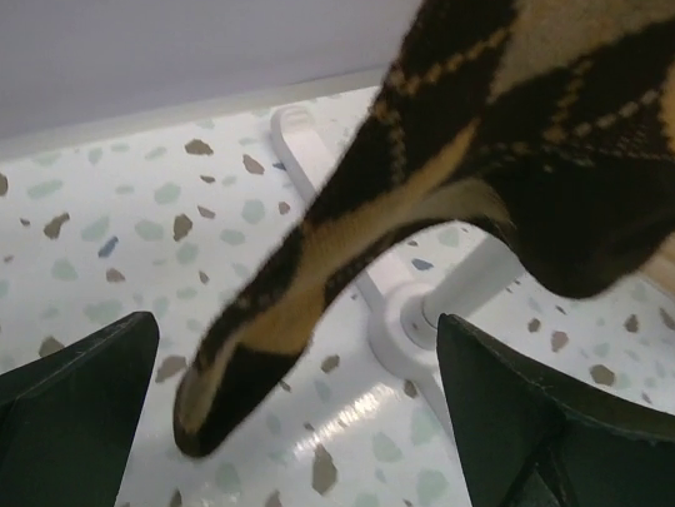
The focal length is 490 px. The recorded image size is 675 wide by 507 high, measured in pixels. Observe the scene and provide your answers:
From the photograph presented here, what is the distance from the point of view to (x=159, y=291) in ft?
0.944

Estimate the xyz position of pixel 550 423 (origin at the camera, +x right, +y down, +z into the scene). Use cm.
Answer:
(3.5, 2.8, 8.0)

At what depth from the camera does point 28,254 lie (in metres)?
0.275

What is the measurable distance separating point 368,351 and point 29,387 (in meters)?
0.237

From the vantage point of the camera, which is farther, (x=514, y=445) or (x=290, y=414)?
(x=290, y=414)

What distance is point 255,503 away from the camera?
24.6 centimetres

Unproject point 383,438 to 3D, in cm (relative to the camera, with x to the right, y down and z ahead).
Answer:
(2.6, 10.7, 28.3)

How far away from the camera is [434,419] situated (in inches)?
11.73

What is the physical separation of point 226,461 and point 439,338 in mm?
159

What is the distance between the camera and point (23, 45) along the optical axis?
10.99 inches

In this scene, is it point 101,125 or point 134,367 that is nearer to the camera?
point 134,367

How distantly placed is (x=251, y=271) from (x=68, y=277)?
0.107 meters

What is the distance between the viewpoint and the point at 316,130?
0.364m

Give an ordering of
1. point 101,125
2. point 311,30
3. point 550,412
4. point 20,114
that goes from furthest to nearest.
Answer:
point 311,30 > point 101,125 > point 20,114 > point 550,412

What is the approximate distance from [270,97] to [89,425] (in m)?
0.341

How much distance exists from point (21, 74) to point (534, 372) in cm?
33.2

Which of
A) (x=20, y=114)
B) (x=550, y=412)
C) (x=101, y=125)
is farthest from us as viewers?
(x=101, y=125)

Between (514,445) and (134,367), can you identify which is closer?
(514,445)

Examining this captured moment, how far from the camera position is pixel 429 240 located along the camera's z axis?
370 mm

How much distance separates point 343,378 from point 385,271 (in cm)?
7.4

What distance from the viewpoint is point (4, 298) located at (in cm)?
25.9

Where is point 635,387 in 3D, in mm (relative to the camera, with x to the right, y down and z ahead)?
(215, 96, 355)

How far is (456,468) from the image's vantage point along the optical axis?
28.7cm
